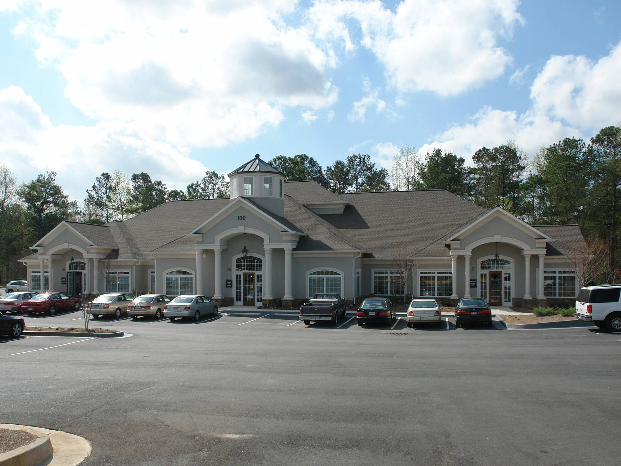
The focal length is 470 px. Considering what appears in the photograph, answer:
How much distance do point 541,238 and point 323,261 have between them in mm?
13502

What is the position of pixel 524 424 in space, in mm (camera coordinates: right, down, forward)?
(3613, 3227, 7968)

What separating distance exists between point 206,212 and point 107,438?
3485 centimetres

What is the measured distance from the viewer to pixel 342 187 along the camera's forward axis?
71960mm

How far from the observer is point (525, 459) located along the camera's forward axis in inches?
254

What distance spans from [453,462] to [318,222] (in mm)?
27843

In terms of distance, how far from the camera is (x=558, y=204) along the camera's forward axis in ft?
166

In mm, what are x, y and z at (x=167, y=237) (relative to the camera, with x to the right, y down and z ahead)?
(-11489, 368, 37324)

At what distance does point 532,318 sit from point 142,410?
69.8ft

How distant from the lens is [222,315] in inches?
1108

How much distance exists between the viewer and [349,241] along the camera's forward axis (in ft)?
108

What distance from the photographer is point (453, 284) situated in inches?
1201

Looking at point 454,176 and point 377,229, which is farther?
point 454,176

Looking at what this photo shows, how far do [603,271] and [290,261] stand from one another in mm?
20510

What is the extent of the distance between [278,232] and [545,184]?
120 ft

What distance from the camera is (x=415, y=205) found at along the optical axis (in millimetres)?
38733

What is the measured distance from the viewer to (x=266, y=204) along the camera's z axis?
3461 centimetres

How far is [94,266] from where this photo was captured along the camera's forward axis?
35.9 m

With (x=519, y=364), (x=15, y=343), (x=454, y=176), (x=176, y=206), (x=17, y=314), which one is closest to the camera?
(x=519, y=364)

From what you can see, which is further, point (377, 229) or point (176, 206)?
point (176, 206)

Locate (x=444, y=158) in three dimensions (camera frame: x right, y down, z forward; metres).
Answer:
(16.89, -9.39, 59.27)

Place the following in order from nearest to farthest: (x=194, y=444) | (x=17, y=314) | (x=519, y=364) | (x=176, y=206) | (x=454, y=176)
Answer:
(x=194, y=444)
(x=519, y=364)
(x=17, y=314)
(x=176, y=206)
(x=454, y=176)

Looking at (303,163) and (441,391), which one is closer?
(441,391)
